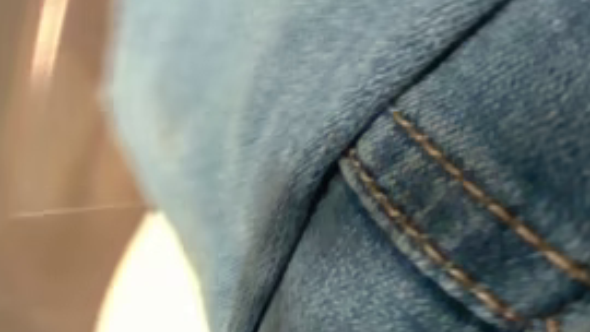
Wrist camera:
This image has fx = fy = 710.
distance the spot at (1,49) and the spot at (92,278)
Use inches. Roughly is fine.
I'd say 7 in.
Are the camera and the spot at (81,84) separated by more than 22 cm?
yes
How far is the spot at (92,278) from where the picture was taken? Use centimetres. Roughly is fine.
Estimated at 39 cm.
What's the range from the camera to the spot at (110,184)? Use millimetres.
Somewhere near 348 mm.
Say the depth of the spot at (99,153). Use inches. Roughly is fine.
13 in from the camera.
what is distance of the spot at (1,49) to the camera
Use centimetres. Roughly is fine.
It's 25 cm away.
